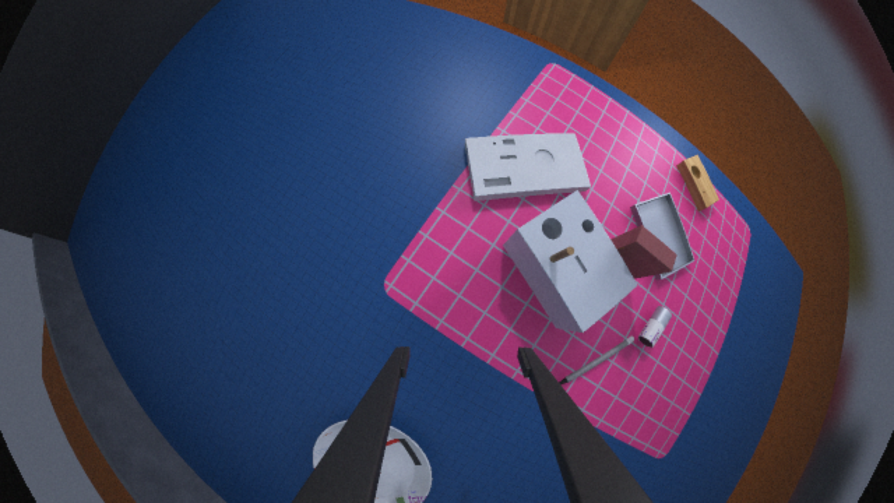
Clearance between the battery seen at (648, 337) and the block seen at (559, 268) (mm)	78mm
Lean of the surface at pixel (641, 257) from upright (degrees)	1 degree
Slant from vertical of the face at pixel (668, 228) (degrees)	89 degrees
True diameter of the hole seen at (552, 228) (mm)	22mm
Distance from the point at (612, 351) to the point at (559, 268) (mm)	155mm
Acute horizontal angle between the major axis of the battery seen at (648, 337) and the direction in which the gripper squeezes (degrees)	47 degrees
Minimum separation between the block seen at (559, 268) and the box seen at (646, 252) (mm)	7mm
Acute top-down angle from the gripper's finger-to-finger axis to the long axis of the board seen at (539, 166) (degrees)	8 degrees
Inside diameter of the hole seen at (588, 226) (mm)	14mm
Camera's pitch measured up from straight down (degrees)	10 degrees
